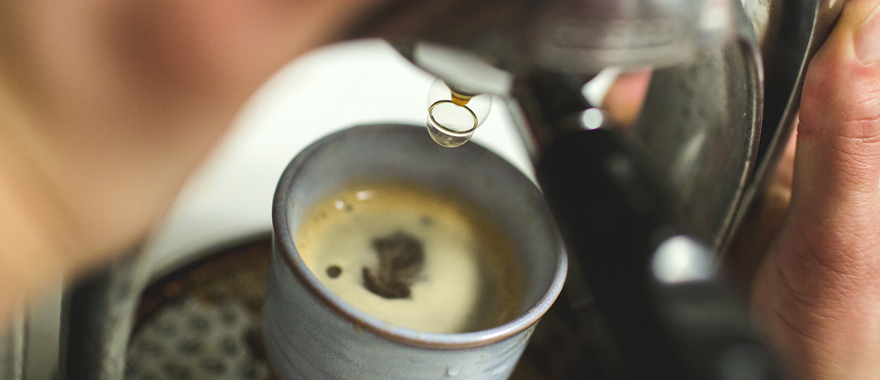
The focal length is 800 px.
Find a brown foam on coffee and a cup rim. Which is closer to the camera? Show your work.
Brown foam on coffee: pixel (395, 265), depth ≈ 21.2 cm
Cup rim: pixel (364, 316), depth ≈ 16.2 cm
Comparison: 16.2 < 21.2
Closer to the camera: cup rim
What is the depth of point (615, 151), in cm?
25.4
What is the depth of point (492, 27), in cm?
14.3
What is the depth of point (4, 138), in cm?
12.6
